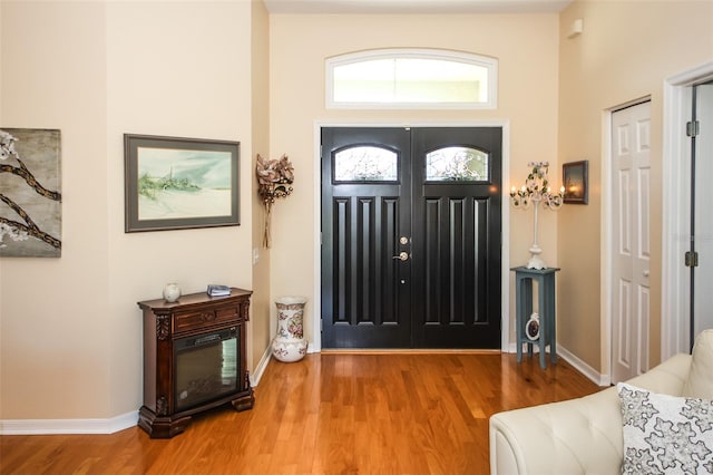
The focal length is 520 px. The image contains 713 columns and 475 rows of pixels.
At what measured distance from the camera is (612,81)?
12.6 feet

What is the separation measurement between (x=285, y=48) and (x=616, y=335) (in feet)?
12.1

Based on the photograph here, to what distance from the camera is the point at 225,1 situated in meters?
3.74

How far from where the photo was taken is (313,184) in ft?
15.9

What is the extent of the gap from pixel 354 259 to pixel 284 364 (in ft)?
3.72

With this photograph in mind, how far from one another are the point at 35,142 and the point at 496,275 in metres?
3.79

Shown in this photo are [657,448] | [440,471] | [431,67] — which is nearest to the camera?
[657,448]

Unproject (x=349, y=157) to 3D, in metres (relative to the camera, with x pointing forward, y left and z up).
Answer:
(4.87, 0.07, 0.74)

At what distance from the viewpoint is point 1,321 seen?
10.3ft

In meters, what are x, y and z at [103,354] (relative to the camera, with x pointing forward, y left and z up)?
(3.21, 1.55, -0.71)

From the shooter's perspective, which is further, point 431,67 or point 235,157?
point 431,67

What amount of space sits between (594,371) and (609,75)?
2.26 m

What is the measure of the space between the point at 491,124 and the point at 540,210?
92cm

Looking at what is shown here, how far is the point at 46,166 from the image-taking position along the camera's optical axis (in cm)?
311

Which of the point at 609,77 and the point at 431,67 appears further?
the point at 431,67

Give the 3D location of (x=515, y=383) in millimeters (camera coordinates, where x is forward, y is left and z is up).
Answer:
(4078, -1235, -1131)

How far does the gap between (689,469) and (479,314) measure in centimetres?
333

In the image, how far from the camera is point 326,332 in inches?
195

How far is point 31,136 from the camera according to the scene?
310 cm

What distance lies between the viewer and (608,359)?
399cm

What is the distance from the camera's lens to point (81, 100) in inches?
123

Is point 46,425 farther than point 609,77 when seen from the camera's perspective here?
No

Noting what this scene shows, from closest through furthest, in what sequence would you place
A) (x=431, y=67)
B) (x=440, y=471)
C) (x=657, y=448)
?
(x=657, y=448) < (x=440, y=471) < (x=431, y=67)
